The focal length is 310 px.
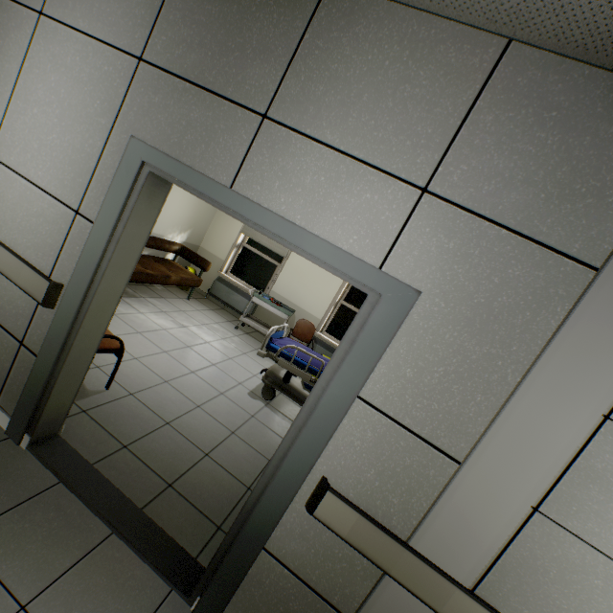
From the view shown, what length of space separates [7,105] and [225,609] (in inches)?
138

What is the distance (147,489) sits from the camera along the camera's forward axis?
2.28 meters

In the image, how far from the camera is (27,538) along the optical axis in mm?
1681

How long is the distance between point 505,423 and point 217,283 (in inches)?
261

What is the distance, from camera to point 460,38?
137cm

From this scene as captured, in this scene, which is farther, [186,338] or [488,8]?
[186,338]

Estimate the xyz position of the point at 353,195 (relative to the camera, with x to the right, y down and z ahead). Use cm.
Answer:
(23, -54, 150)

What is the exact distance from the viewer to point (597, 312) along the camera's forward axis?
123 cm

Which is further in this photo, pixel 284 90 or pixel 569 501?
pixel 284 90

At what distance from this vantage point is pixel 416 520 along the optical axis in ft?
4.76

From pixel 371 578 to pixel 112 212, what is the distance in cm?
245

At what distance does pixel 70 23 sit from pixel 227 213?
1.71m

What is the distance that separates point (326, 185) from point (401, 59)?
0.66 metres

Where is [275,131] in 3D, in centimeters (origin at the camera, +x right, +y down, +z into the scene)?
(-16, -92, 160)

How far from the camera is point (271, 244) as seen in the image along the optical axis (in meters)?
6.91

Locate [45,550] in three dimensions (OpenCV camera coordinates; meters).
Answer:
(-1.43, 1.33, 1.68)

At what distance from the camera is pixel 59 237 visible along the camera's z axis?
79.1 inches

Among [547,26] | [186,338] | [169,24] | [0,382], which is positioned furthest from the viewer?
[186,338]

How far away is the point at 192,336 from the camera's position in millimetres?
5047

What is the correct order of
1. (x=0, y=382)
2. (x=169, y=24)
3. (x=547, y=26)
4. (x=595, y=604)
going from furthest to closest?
1. (x=0, y=382)
2. (x=169, y=24)
3. (x=595, y=604)
4. (x=547, y=26)

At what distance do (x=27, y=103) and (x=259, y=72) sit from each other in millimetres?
1695

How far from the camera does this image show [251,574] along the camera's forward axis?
168cm

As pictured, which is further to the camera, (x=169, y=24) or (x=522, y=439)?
(x=169, y=24)
